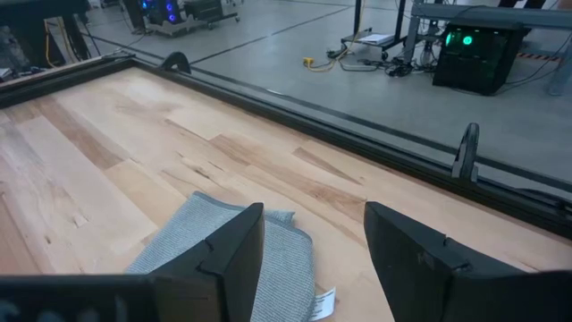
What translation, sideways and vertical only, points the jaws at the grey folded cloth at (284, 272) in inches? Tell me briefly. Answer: 0.5 inches to the left and 4.3 inches down, roughly.
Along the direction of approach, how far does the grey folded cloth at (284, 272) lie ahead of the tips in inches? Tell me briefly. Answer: About 3.7 inches, forward only.
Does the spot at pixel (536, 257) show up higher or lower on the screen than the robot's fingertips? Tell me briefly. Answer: In the image, the spot at pixel (536, 257) appears lower than the robot's fingertips.
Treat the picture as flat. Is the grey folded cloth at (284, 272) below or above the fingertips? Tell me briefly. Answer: The grey folded cloth at (284, 272) appears below the fingertips in the picture.
